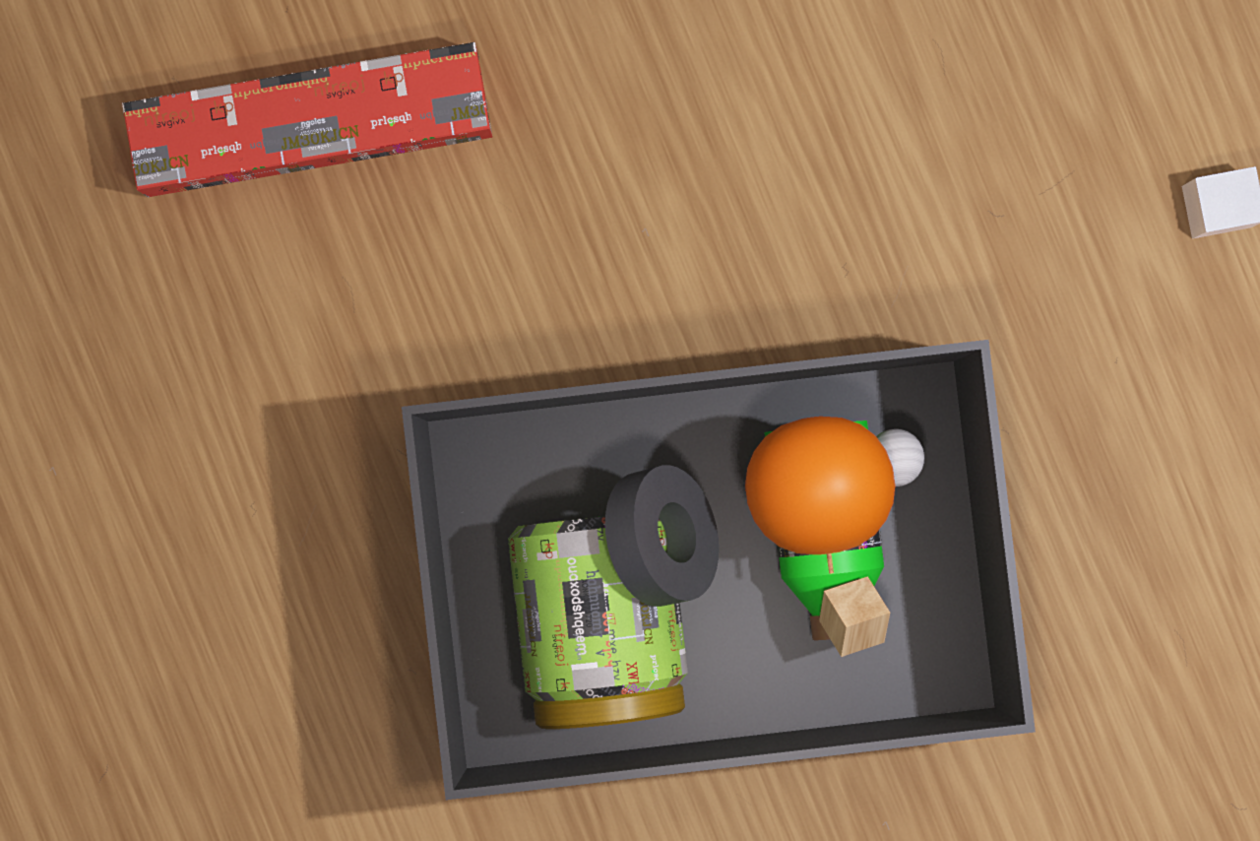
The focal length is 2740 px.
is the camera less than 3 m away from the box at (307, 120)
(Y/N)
Y
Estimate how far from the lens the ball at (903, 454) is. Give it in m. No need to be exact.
1.4 m
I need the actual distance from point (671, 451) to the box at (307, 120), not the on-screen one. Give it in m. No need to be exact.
0.3 m
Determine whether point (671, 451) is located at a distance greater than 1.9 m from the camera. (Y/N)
N
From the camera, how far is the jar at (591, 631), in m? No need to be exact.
1.4 m
